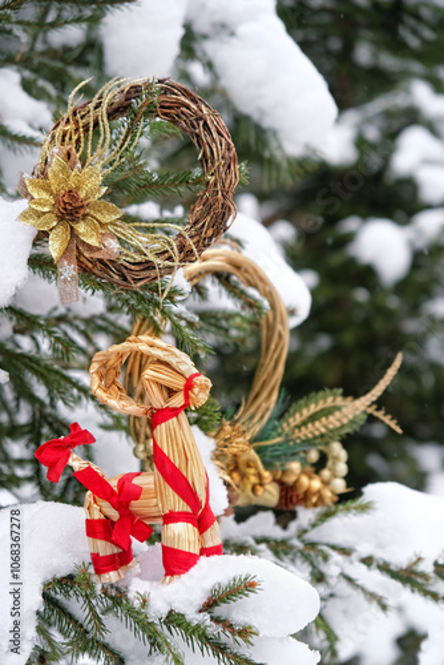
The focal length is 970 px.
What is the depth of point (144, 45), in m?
0.627
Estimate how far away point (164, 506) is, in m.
0.438
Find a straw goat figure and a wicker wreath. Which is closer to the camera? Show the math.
Straw goat figure: pixel (156, 487), depth: about 44.2 cm
Wicker wreath: pixel (262, 386), depth: about 56.3 cm
Comparison: 44.2 < 56.3
Answer: straw goat figure
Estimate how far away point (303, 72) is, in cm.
66.8
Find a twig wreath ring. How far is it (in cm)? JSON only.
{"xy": [91, 181], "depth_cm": 43.8}
